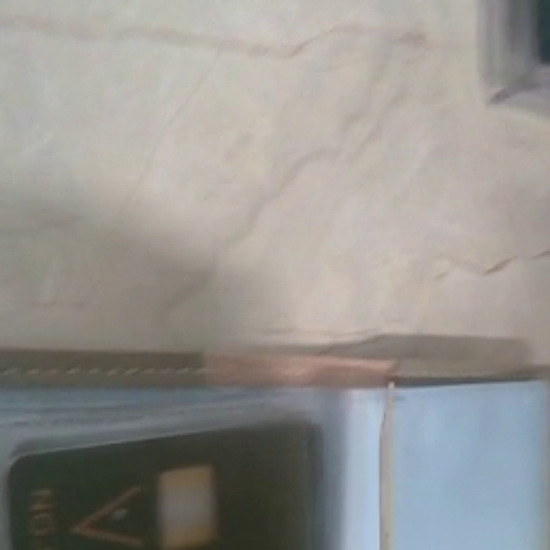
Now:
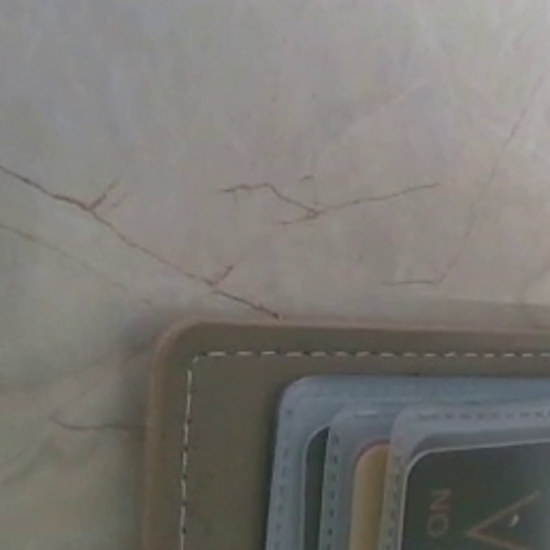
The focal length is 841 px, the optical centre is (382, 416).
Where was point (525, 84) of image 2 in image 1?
[145, 144]
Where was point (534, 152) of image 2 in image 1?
[159, 199]
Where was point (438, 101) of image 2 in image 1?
[66, 153]
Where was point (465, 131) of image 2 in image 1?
[95, 179]
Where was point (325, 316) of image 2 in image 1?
out of view
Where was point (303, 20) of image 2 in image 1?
out of view
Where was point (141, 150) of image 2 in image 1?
out of view
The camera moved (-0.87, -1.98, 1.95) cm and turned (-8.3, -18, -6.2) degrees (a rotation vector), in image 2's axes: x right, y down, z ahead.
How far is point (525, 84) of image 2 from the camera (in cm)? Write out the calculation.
In image 1: (145, 144)
Lens distortion: small
With the camera's turn undone = (145, 144) rotated by (8.3, 18, 6.2) degrees = (447, 2)
Parallax in y = 2 − 84 = -82 px
Pixels from centre = 2 − 416 = -414 px
Depth = (focal length × move down − pixels from centre × move ahead) ÷ parallax = (841 × (-1.98) − (-414) × 1.95) ÷ (-82) = (-1665.18 − (-807.3)) ÷ (-82) = -857.88 ÷ (-82) = 10.5 cm
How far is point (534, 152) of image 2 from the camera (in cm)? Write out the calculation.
In image 1: (159, 199)
Lens distortion: small
With the camera's turn undone = (159, 199) rotated by (8.3, 18, 6.2) degrees = (456, 62)
Parallax in y = 62 − 152 = -90 px
Pixels from centre = 62 − 416 = -354 px
Depth = (focal length × move down − pixels from centre × move ahead) ÷ parallax = (841 × (-1.98) − (-354) × 1.95) ÷ (-90) = (-1665.18 − (-690.3)) ÷ (-90) = -974.88 ÷ (-90) = 10.8 cm
